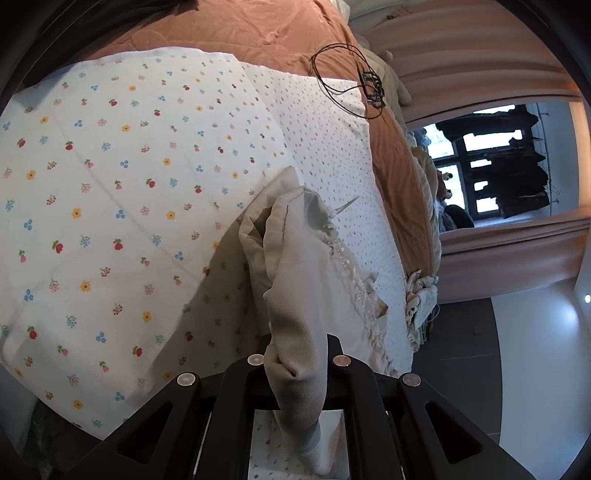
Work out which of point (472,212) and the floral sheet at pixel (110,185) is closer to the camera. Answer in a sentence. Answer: Between point (472,212) and the floral sheet at pixel (110,185), the one closer to the camera is the floral sheet at pixel (110,185).
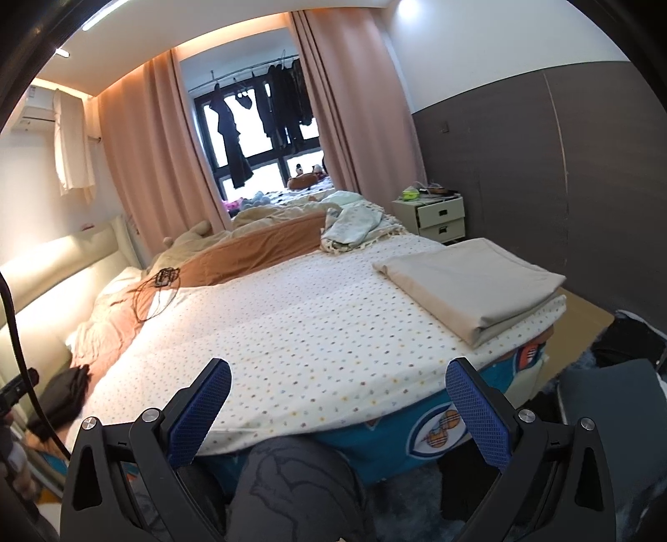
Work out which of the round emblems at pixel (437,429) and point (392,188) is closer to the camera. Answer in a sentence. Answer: Between the round emblems at pixel (437,429) and point (392,188), the one closer to the camera is the round emblems at pixel (437,429).
